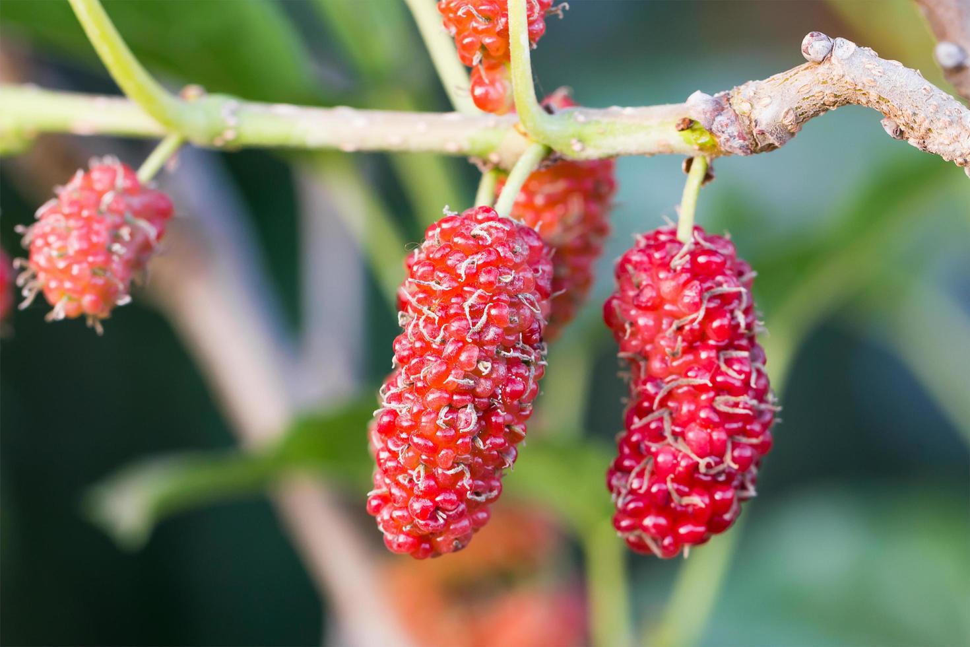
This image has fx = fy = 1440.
The red mulberry seen at (x=458, y=378): how wide in cm?
Answer: Around 1.1 cm
How far does the red mulberry seen at (x=458, y=378) extend at its longest in cm?
Answer: Around 2.7 cm
